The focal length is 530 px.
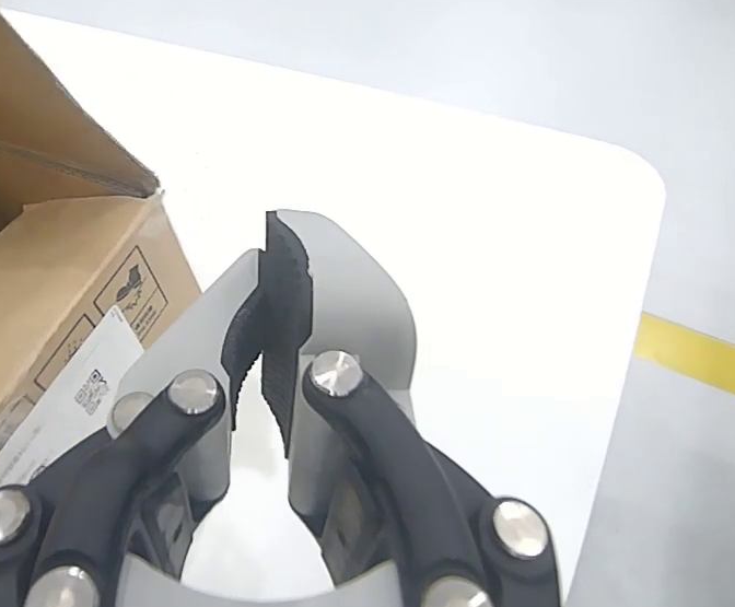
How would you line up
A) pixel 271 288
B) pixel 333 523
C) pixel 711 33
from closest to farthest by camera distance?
pixel 333 523 → pixel 271 288 → pixel 711 33

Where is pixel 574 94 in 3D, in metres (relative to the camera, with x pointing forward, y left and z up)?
(1.465, -0.549, 0.559)

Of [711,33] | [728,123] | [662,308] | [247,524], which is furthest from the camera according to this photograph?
[711,33]

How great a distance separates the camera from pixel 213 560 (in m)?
0.298

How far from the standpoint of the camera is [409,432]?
8.2cm

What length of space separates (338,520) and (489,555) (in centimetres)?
2.7

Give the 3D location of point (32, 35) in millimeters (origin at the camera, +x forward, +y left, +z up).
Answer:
(596, 442, 352)

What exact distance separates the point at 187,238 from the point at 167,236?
0.186m

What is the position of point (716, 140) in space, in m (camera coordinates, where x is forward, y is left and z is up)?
(1.371, -0.845, 0.396)

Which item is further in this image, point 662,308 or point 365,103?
point 662,308

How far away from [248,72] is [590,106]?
117.5 centimetres

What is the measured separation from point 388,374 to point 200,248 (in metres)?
0.348

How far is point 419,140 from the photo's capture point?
0.475 m

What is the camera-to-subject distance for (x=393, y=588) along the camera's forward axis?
0.215ft

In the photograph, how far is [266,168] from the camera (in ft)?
1.510

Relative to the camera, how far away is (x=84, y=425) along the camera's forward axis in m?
0.227

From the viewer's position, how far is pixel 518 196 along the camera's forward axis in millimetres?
441

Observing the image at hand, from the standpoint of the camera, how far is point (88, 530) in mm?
62

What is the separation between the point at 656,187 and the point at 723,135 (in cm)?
117.9

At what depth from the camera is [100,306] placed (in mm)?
210

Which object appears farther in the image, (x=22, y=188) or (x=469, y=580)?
(x=22, y=188)

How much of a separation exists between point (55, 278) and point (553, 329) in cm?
31.2

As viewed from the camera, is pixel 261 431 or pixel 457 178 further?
pixel 457 178
